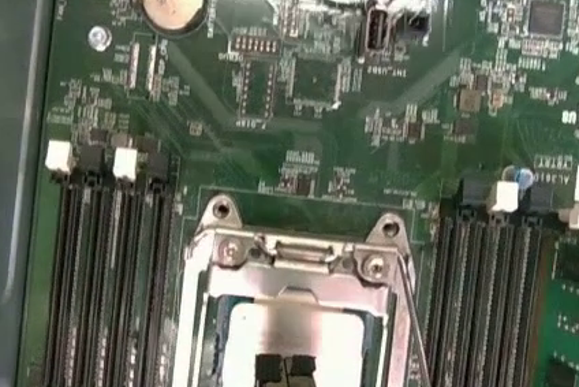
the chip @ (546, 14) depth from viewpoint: 177 mm
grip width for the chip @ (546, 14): 11 mm
